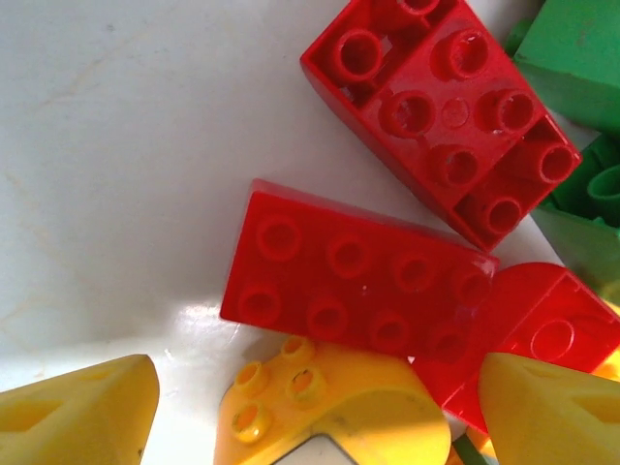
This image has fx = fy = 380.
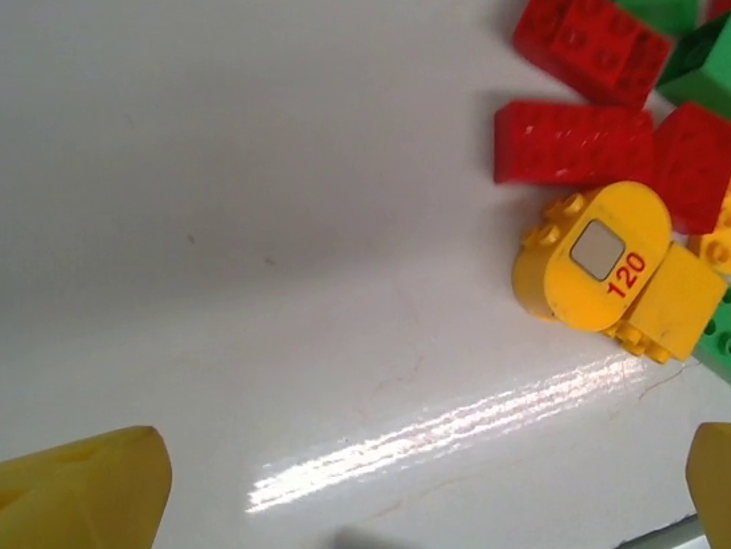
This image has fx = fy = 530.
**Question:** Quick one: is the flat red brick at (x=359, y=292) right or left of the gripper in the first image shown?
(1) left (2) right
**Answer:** 2

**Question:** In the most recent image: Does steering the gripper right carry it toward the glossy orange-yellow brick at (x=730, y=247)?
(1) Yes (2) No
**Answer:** 1

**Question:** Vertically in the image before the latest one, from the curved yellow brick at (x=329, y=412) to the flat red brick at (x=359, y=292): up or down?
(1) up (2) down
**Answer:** 1

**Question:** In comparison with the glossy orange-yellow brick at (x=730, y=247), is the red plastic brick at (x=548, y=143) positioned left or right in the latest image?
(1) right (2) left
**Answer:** 2

